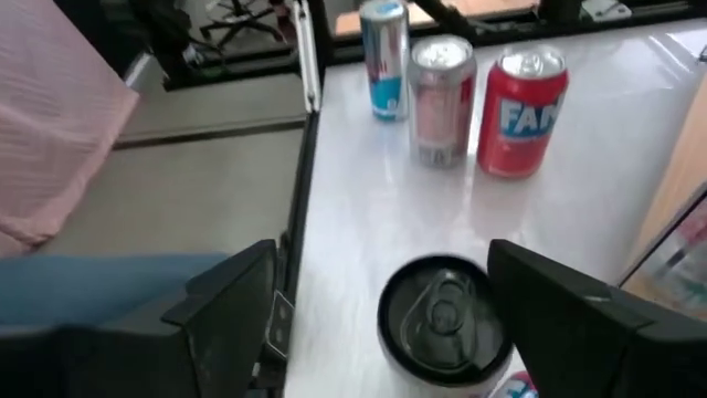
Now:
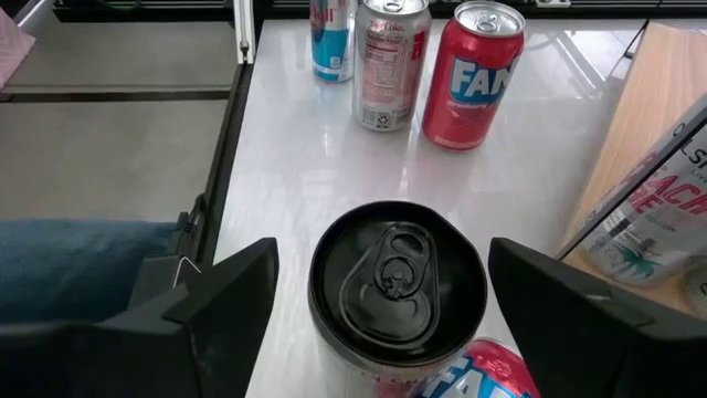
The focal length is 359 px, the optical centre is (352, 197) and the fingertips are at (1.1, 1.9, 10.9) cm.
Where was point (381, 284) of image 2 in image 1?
[432, 322]
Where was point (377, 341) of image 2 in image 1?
[430, 367]
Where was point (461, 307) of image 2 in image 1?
[493, 340]
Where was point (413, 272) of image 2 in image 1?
[457, 312]
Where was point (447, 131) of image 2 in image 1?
[501, 162]
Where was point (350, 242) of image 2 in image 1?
[409, 288]
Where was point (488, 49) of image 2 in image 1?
[532, 90]
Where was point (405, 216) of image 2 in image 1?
[451, 265]
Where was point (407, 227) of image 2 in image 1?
[451, 275]
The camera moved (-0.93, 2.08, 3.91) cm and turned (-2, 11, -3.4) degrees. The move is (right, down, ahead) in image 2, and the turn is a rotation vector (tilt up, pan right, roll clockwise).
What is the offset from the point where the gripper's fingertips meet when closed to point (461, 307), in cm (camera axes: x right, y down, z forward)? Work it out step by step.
Same point in image 1: (493, 340)
Lens distortion: small
With the camera's turn undone = (493, 340) rotated by (2, -11, 3.4) degrees = (409, 324)
Shift in x = 409 - 461 = -52 px
Pixels from centre = 409 - 352 = 57 px
Depth = (focal length * move right - pixels from centre * move ahead) / shift = (359 * (-0.93) - 57 * 3.91) / (-52) = (-333.87 - 222.87) / (-52) = -556.74 / (-52) = 10.7 cm
Right of the camera = (x - centre x) * depth / focal length = (461 - 352) * 10.7 / 359 = 3.2 cm
Down from the camera = (y - centre y) * depth / focal length = (307 - 197) * 10.7 / 359 = 3.3 cm
From the fingertips = (right, down, depth) - fingertips = (3.2, 3.3, 10.7) - (1.1, 1.9, 10.9) = (2.1, 1.4, -0.2) cm
Between the fingers? maybe
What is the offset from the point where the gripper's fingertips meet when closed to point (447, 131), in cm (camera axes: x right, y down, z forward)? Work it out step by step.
Same point in image 1: (501, 162)
Lens distortion: small
With the camera's turn undone = (501, 162) rotated by (2, -11, 3.4) degrees = (428, 158)
Shift in y = 158 - 131 = 27 px
Pixels from centre = 158 - 197 = -39 px
Depth = (focal length * move down - pixels from centre * move ahead) / shift = (359 * 2.08 - (-39) * 3.91) / 27 = (746.72 - (-152.49)) / 27 = 899.21 / 27 = 33.3 cm
Right of the camera = (x - centre x) * depth / focal length = (447 - 352) * 33.3 / 359 = 8.8 cm
Down from the camera = (y - centre y) * depth / focal length = (131 - 197) * 33.3 / 359 = -6.1 cm
From the fingertips = (right, down, depth) - fingertips = (8.8, -6.1, 33.3) - (1.1, 1.9, 10.9) = (7.7, -8.0, 22.4) cm
Between the fingers? no
